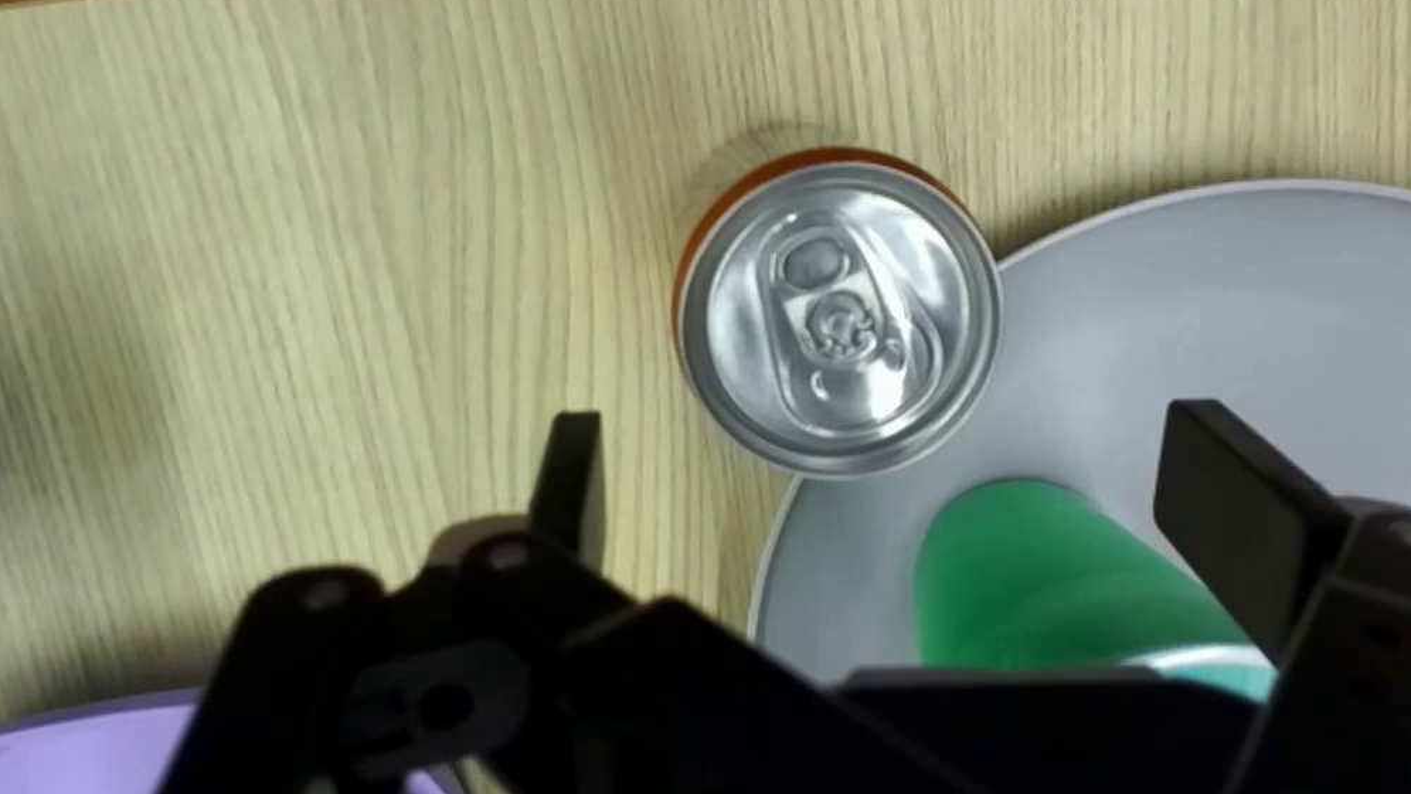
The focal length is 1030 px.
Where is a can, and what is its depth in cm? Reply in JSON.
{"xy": [839, 275], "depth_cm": 16.9}
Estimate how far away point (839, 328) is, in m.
0.171
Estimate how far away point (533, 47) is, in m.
0.261
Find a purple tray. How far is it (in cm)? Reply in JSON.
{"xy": [38, 786], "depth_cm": 30.9}
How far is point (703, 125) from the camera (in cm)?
26.6
